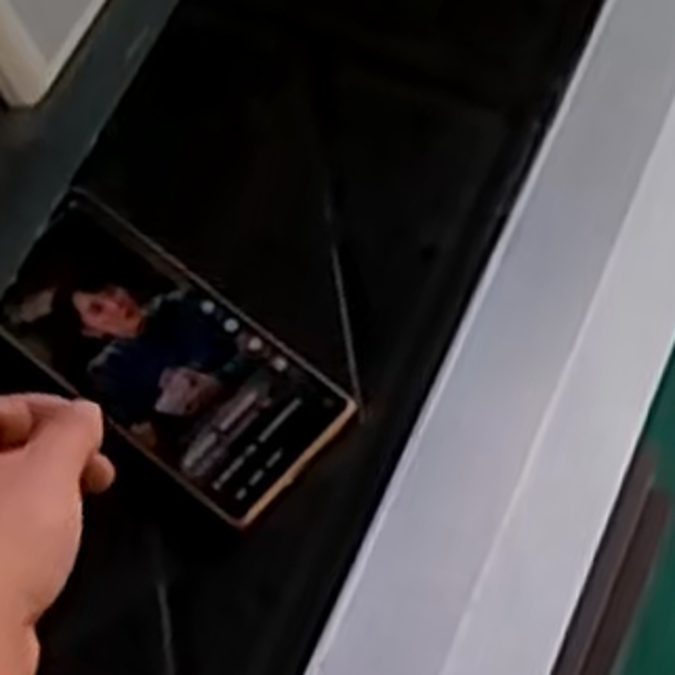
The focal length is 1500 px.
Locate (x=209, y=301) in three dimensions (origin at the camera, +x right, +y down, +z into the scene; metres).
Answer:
(-0.055, -0.015, 0.638)

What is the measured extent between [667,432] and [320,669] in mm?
998

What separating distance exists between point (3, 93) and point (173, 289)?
13.64 inches

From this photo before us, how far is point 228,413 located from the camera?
613 mm

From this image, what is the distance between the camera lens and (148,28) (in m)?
0.347

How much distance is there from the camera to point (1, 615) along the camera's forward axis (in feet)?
1.491

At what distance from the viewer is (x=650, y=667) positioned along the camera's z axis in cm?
142.9

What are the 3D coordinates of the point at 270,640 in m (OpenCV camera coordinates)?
(-0.026, 0.120, 0.585)

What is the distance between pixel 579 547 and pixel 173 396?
0.999 feet

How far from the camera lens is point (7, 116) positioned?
0.300 metres

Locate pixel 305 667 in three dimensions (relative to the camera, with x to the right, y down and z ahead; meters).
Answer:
(-0.013, 0.133, 0.598)

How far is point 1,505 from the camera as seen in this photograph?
481 millimetres

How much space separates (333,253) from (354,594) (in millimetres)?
156

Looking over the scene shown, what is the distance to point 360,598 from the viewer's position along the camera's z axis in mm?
613

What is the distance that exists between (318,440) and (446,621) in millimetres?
93

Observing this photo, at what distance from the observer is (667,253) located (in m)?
0.966

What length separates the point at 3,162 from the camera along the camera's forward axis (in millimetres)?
302
